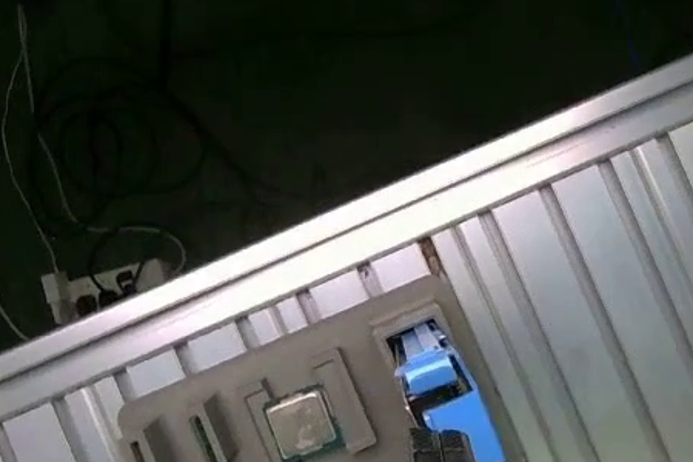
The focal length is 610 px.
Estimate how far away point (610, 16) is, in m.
1.231
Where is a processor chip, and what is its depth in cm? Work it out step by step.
Pixel: (299, 419)
Edges: (272, 435), (329, 414)
Size in pixels = sqrt((329 - 272)**2 + (435 - 414)**2) = 61 px
Physical size ~ 3.4 cm
Depth = focal length * physical size / size in pixels = 610 * 3.4 / 61 = 34.0 cm
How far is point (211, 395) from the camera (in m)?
0.352
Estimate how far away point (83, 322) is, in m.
0.361
